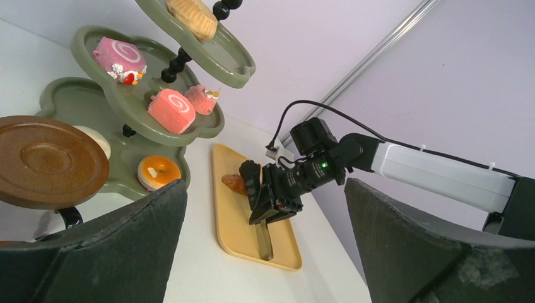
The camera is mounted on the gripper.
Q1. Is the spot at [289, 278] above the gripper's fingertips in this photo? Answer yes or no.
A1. No.

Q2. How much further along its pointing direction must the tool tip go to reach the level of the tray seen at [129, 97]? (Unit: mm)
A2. The tray seen at [129, 97] is 199 mm ahead.

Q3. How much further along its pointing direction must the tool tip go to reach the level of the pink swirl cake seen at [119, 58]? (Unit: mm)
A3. The pink swirl cake seen at [119, 58] is 228 mm ahead.

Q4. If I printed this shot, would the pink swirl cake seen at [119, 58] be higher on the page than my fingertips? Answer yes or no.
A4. Yes.

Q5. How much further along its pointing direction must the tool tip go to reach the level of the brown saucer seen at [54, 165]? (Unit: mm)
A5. The brown saucer seen at [54, 165] is 78 mm ahead.

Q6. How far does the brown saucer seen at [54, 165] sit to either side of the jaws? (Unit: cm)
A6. Approximately 21.0 cm left.

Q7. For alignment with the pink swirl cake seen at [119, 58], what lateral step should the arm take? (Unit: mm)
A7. Just about 187 mm left.

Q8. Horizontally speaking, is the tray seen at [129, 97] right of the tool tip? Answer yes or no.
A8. no

